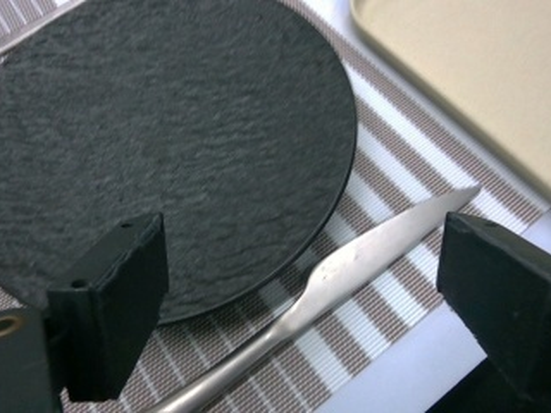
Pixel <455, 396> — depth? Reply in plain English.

About 16.0 centimetres from the camera.

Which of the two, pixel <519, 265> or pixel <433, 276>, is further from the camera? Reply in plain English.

Pixel <433, 276> is further away.

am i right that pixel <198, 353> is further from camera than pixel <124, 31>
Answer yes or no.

No.

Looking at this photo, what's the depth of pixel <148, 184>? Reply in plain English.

Roughly 19.4 centimetres from the viewpoint.

